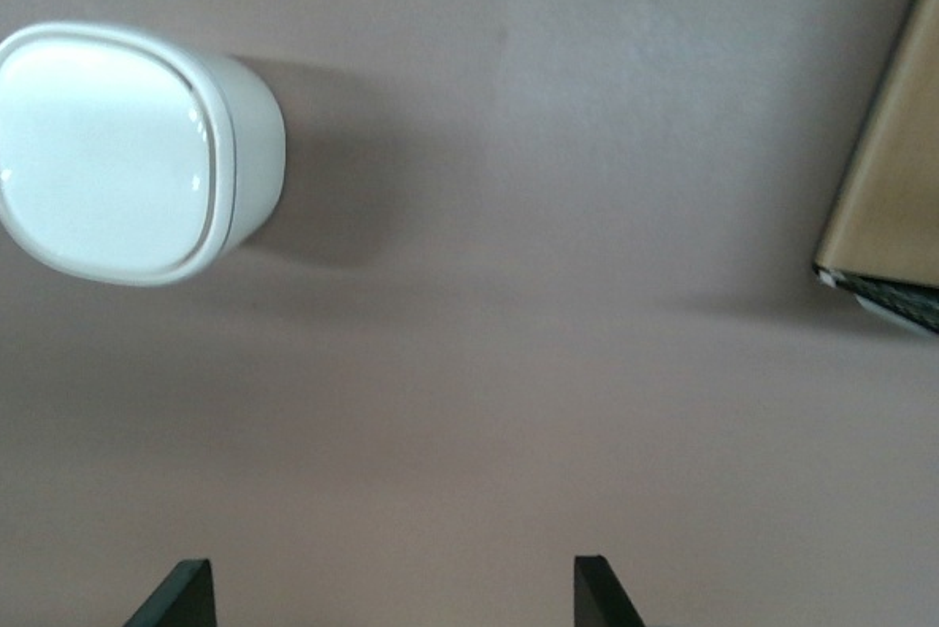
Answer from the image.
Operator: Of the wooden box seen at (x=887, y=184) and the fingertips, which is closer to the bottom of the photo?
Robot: the fingertips
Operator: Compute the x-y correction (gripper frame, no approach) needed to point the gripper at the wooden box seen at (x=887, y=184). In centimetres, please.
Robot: 31cm right, then 13cm up
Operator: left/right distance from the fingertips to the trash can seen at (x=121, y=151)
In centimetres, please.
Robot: 16cm left
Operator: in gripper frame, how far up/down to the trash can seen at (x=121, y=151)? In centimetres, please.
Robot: 13cm up
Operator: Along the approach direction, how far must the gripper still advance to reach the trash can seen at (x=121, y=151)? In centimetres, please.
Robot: 18cm
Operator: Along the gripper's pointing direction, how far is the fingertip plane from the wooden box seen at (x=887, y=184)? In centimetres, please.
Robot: 27cm
